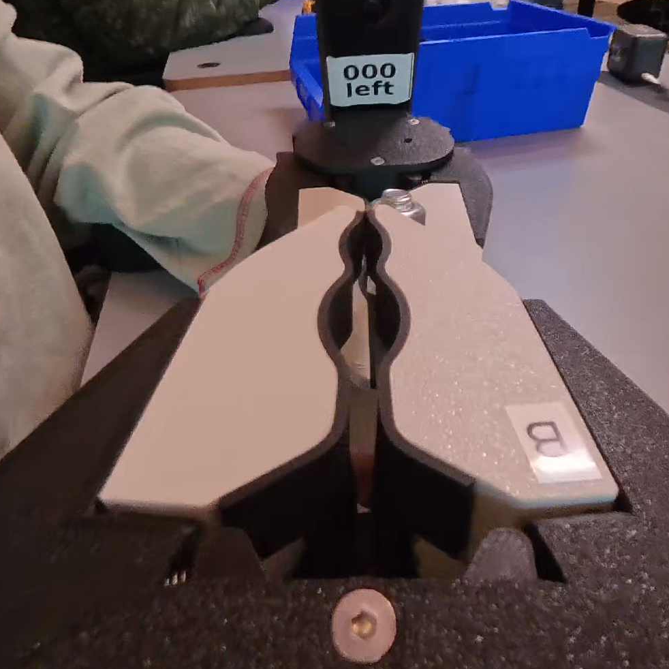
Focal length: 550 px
Prompt: Camera distance of point column 50, row 152?
Response: about 36.5 cm

Prompt: camera to point column 363, row 562 distance pls
Response: about 21.2 cm

Prompt: What's the straight distance from point column 275, row 543 over to point column 62, row 73?
Response: about 39.7 cm

Prompt: Along the viewing direction, how far away is point column 275, row 543?
Response: about 7.9 cm

Prompt: Which is farther away in this picture, point column 646, row 16 or point column 644, row 115?
Response: point column 646, row 16

